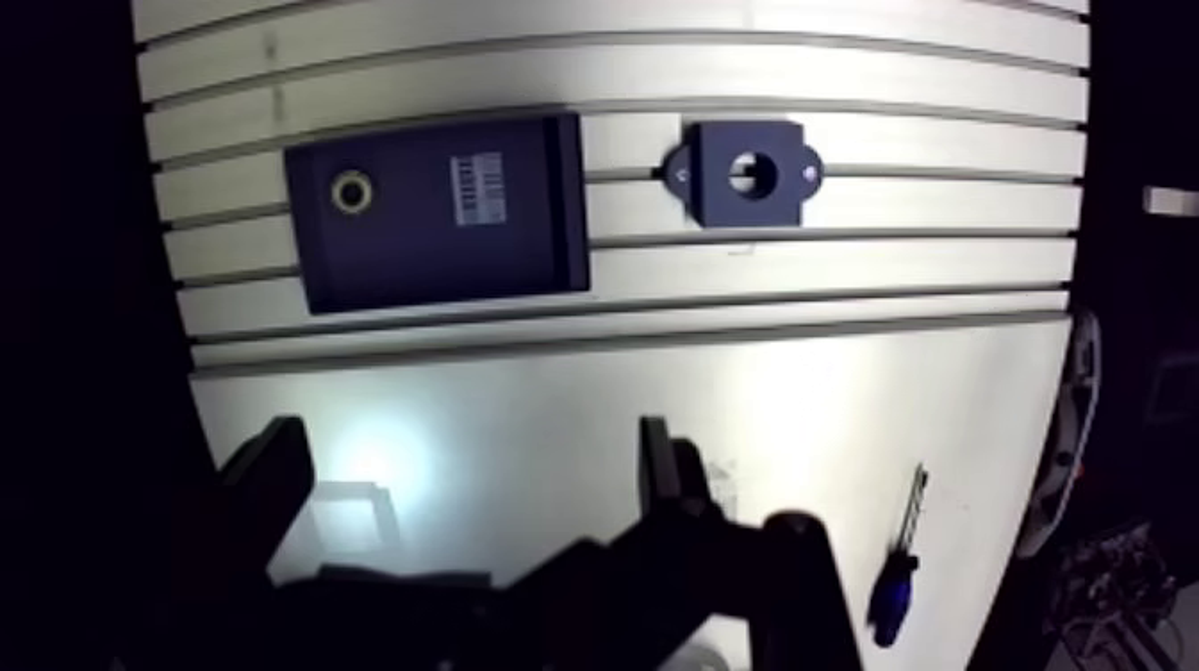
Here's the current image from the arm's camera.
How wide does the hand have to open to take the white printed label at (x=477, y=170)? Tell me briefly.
To fit around the white printed label at (x=477, y=170), the fingers should spread 0.036 m.
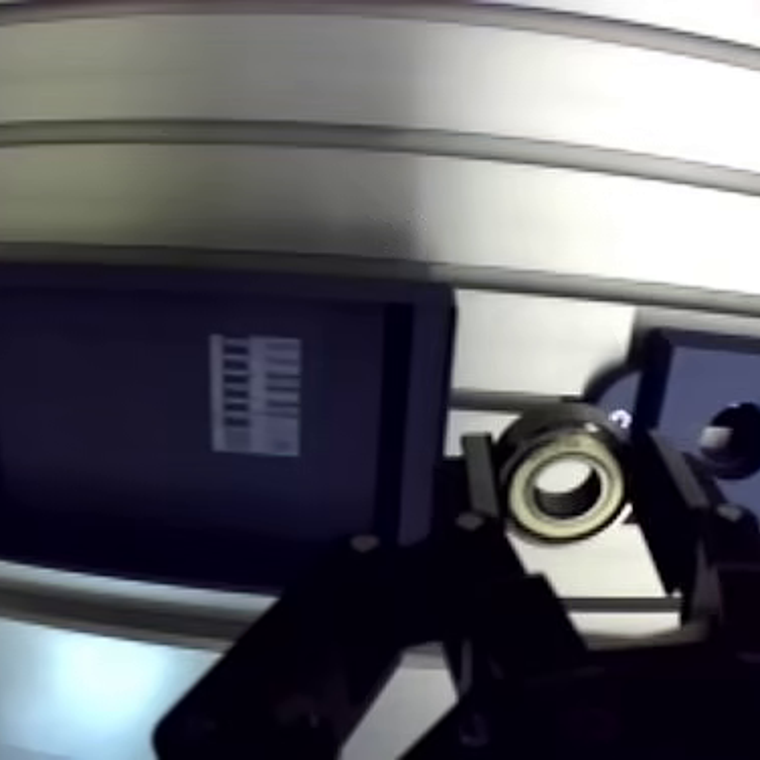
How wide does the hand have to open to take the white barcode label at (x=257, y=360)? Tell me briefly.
To fit around the white barcode label at (x=257, y=360), the fingers should spread 0.035 m.
